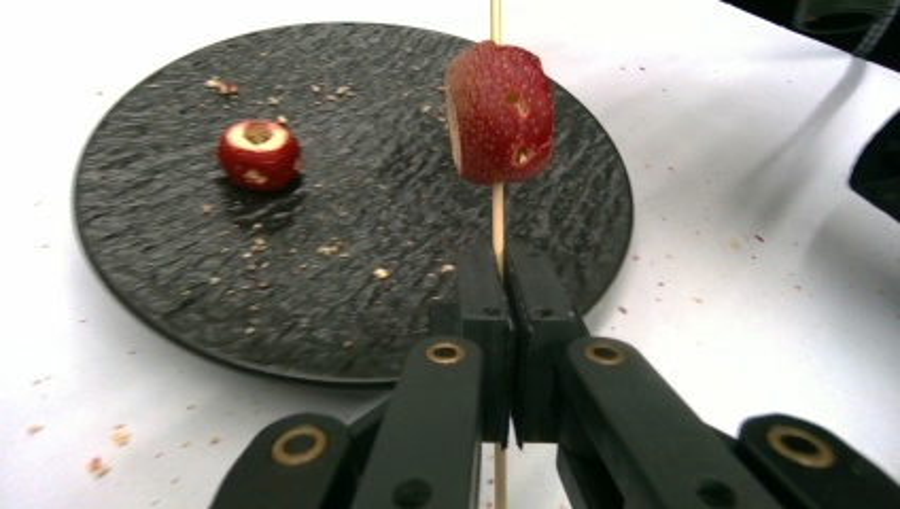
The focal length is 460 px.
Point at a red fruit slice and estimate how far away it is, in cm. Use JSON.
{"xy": [495, 79], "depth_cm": 8.1}
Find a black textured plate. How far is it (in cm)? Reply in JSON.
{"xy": [238, 268], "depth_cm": 14.9}
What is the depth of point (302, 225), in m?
0.170
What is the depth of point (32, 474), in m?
0.118
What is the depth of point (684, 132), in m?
0.265
